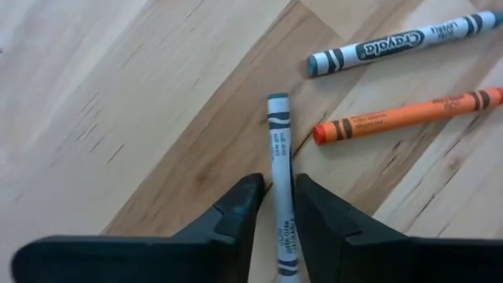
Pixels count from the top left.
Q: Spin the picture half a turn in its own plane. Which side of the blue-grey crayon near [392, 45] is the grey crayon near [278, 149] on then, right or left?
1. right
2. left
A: 1. right
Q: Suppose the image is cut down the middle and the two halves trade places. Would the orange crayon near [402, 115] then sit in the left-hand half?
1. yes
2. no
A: 1. yes
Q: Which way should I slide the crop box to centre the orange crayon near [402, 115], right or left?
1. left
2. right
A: 2. right
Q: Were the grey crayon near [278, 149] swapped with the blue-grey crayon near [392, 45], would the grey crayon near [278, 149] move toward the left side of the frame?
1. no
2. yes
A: 1. no
